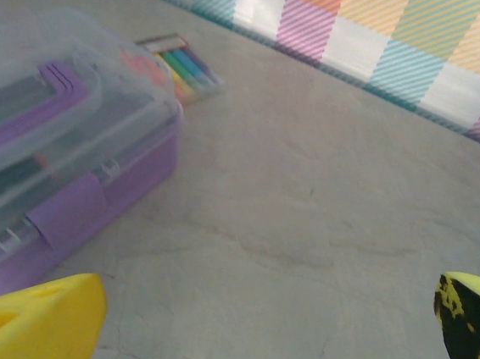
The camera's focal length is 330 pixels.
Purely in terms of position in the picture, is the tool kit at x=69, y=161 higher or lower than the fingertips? Higher.
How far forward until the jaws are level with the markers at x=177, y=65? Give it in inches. About 15.8 in.
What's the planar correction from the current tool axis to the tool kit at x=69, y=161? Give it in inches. Left by 5.4 in; down by 1.0 in.
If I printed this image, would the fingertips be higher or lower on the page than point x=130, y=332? Higher.
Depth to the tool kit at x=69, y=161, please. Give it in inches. About 9.1 in.
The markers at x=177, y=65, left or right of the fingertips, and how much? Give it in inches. Left by 4.9 in.
